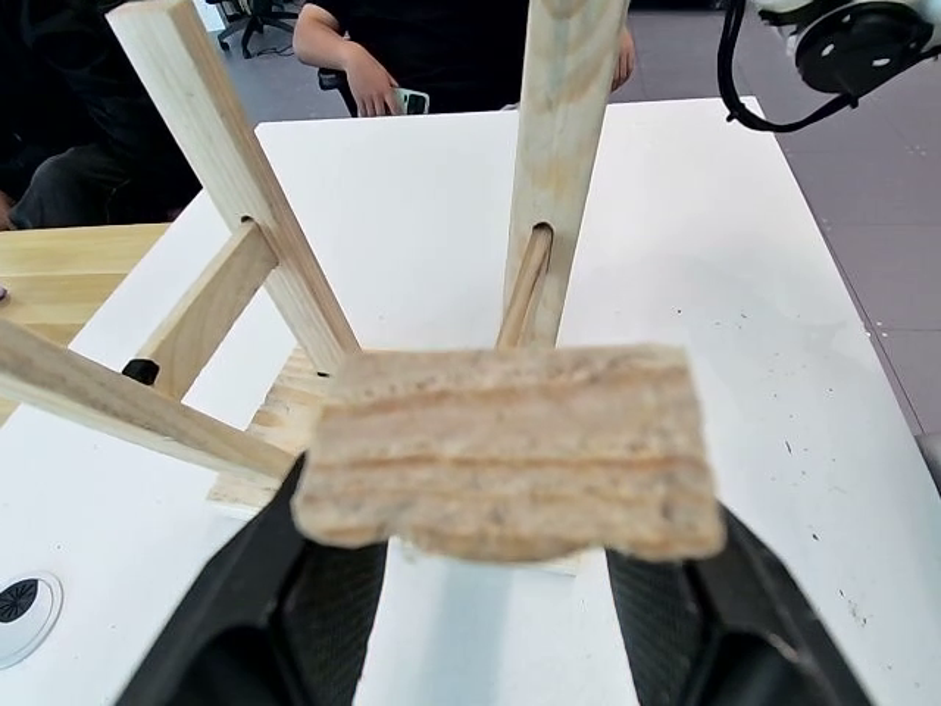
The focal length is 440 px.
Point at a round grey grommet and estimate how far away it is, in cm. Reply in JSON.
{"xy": [31, 599], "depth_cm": 25.5}
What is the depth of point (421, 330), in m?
0.360
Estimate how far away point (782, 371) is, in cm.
31.9
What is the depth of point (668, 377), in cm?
6.4
